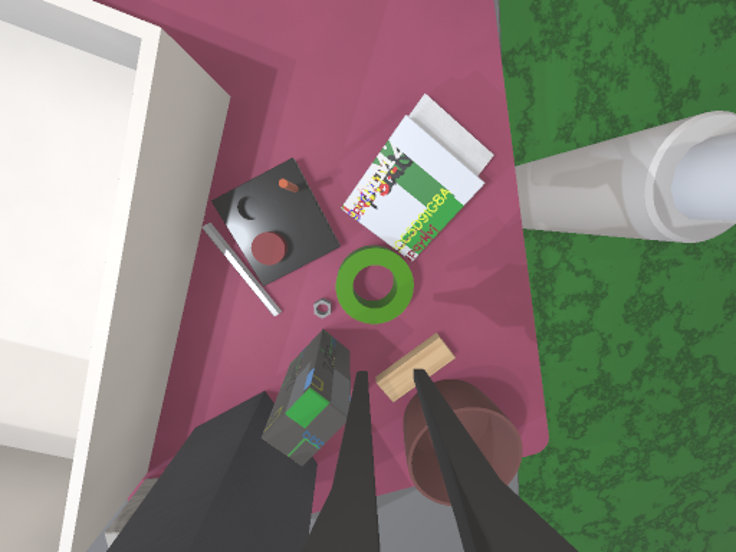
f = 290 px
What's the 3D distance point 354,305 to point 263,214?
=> 0.088 m
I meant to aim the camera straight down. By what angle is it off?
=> 13°
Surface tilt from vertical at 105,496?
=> 0°
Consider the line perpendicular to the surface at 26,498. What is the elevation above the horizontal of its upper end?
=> 0°
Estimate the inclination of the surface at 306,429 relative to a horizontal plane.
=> 0°
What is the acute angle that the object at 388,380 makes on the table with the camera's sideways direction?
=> 37°
